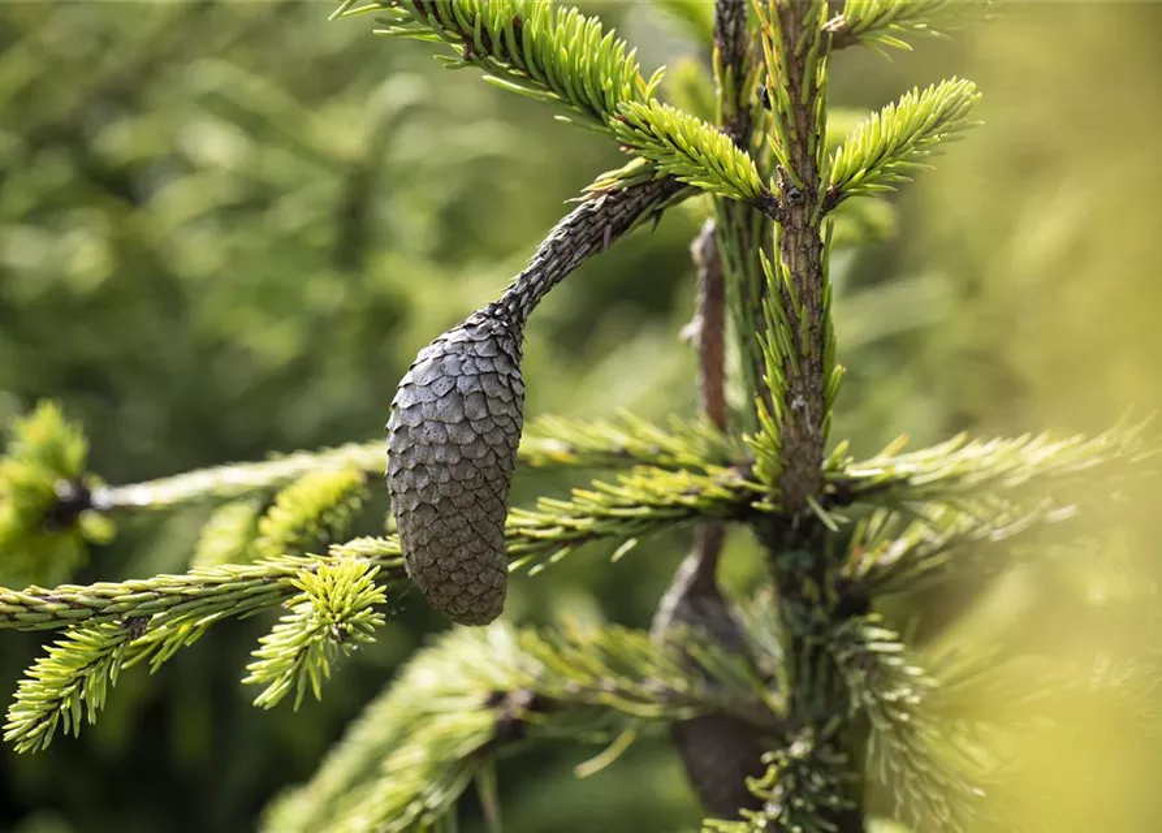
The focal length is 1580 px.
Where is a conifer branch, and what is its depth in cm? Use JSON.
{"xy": [370, 461], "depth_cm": 43.0}
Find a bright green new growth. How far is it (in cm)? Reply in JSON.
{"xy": [689, 150], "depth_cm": 32.0}
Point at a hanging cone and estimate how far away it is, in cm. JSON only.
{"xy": [482, 419], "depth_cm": 32.2}
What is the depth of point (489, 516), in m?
0.324
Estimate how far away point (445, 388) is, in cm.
32.1
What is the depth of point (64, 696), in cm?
32.3
